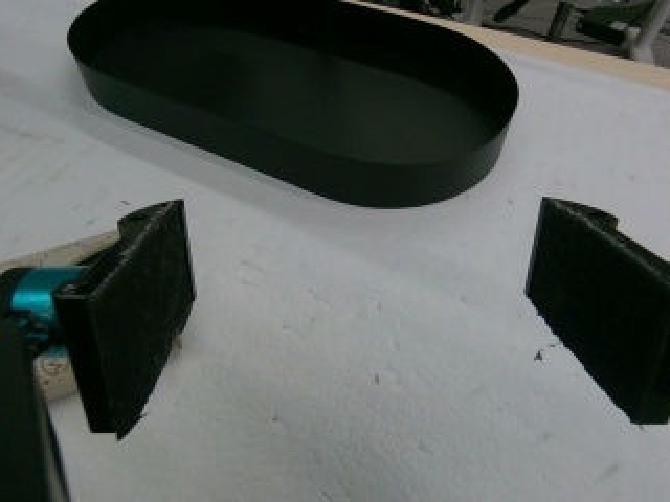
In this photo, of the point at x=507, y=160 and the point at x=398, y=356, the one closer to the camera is the point at x=398, y=356.
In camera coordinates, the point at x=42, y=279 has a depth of 75 mm.
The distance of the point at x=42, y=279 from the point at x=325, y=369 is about 121 mm.
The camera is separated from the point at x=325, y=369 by 179 mm.
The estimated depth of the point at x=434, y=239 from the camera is 225 mm.
